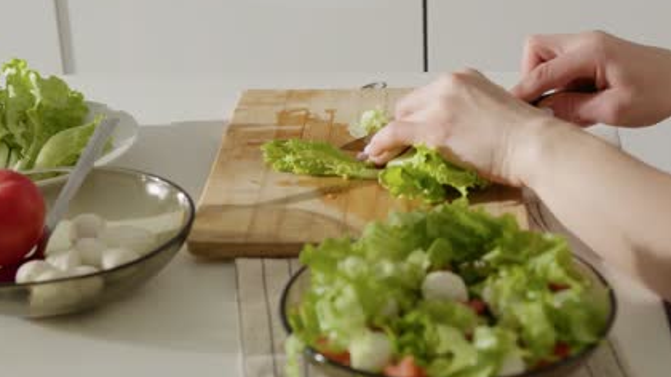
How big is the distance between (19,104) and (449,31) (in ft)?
5.13

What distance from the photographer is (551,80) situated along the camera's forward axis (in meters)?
1.34

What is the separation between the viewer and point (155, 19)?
2.76 m

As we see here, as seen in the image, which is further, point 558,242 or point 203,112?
point 203,112

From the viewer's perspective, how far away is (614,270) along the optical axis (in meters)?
1.09

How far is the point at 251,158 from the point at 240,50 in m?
1.49

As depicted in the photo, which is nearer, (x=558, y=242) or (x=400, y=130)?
(x=558, y=242)

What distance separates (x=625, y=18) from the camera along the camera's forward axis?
2689mm

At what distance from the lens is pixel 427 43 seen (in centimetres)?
275

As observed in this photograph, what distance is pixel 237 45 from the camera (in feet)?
9.10

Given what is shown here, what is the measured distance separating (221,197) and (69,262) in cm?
24

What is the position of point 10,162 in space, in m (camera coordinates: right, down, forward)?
(-0.34, -0.03, 1.29)

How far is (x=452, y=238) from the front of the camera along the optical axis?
3.04ft

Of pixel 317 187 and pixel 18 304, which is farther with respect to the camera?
pixel 317 187

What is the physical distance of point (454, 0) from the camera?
2702 mm

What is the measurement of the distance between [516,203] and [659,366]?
0.96ft

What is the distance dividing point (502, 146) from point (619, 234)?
0.19m

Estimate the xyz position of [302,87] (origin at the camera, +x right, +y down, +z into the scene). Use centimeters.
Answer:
(-4, -13, 158)

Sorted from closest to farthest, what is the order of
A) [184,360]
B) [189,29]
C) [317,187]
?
[184,360] → [317,187] → [189,29]

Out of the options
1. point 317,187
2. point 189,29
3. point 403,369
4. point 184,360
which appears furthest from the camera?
point 189,29

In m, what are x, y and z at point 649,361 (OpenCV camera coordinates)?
(0.25, 0.14, 0.95)

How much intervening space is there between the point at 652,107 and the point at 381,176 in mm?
339

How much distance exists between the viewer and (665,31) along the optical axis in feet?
8.84
